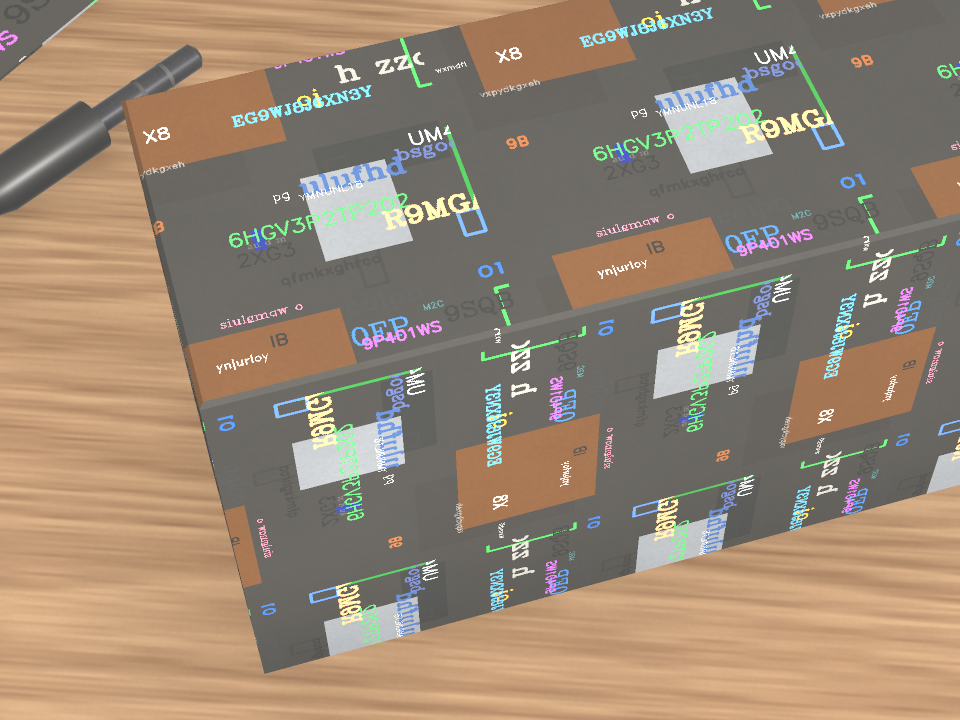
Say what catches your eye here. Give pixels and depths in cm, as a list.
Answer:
- plug (80, 133): 42.9 cm

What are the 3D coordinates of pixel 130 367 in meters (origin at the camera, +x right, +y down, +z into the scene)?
(-0.073, 0.002, 0.406)

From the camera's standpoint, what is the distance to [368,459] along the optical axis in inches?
12.41

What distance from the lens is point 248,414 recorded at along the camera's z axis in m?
0.295

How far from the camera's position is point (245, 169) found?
0.316 metres

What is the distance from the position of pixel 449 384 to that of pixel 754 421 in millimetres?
65

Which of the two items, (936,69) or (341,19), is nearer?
(936,69)

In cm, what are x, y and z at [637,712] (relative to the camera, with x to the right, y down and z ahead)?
(2.9, 6.5, 36.0)

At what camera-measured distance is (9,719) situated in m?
0.361

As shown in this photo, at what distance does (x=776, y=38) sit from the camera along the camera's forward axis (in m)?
0.331

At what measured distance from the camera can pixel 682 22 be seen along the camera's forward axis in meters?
0.334

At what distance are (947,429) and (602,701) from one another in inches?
3.25

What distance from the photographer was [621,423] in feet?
1.080

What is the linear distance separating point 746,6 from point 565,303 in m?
0.071

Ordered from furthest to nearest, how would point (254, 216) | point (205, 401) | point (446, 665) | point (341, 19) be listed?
point (341, 19), point (446, 665), point (254, 216), point (205, 401)

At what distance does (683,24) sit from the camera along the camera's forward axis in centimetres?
33.3

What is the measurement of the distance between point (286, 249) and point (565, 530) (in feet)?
0.268

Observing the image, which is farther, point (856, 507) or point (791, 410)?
point (856, 507)
